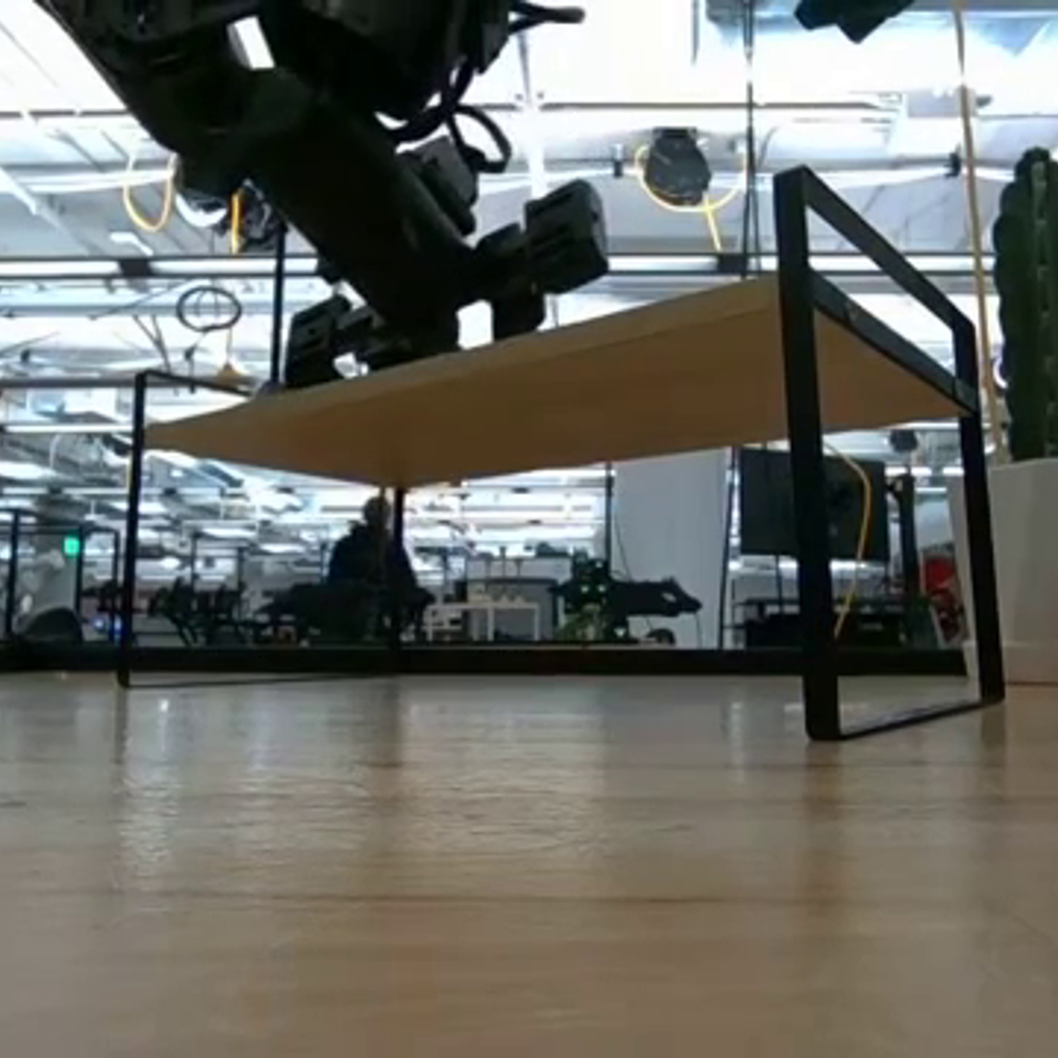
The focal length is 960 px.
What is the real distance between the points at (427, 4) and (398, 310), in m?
0.130
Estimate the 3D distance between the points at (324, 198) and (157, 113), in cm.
7.8
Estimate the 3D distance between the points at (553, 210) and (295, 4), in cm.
13.6
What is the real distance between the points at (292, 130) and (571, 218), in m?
0.126
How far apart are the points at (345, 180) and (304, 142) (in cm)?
2.3
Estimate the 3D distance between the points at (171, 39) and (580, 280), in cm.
19.0
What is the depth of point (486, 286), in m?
0.467
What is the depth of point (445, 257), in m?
0.447
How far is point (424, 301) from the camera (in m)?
0.454
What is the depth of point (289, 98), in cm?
38.0
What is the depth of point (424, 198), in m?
0.435
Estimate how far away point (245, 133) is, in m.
0.377
